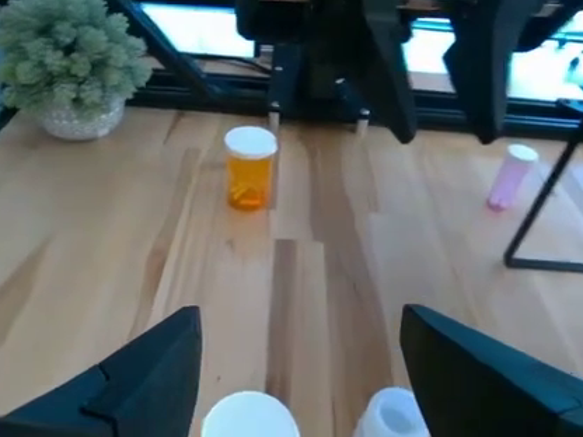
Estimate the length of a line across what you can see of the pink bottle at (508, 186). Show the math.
Physical span ≈ 6.7 cm
Opposite edges: (499, 211), (525, 146)
Span in pixels = √((525 - 499)² + (211 - 146)²) = 70 px
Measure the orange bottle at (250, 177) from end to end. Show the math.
Physical span ≈ 7.5 cm
Opposite edges: (250, 126), (250, 209)
Span in pixels = 209 - 126 = 83 px
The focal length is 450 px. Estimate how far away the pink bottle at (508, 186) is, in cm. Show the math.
Depth = focal length · physical span / span in pixels = 450 · 6.7 / 70 = 43.1 cm
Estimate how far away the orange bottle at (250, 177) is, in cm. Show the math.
Depth = focal length · physical span / span in pixels = 450 · 7.5 / 83 = 40.7 cm
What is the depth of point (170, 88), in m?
0.561
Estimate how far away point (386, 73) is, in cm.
21.1
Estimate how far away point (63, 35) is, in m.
0.404
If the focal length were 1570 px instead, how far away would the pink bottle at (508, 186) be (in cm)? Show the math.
Depth = focal length · physical span / span in pixels = 1570 · 6.7 / 70 = 150.3 cm
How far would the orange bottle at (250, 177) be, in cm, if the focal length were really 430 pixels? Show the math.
Depth = focal length · physical span / span in pixels = 430 · 7.5 / 83 = 38.9 cm
